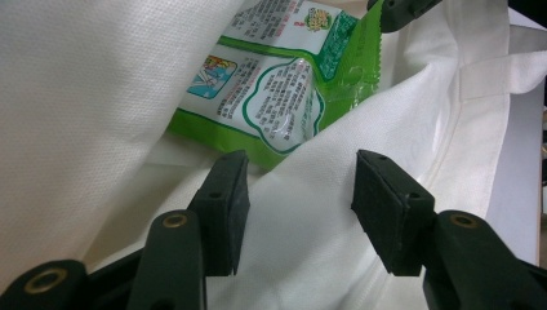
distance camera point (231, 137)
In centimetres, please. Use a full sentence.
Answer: The camera is separated from point (231, 137) by 14 cm.
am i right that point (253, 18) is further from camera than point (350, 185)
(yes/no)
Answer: Yes
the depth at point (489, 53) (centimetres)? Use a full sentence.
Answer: Point (489, 53) has a depth from the camera of 18 cm.
